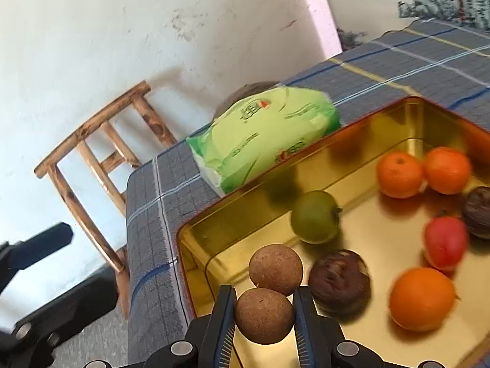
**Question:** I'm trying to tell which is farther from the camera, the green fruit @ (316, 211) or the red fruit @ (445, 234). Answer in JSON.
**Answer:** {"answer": "green fruit"}

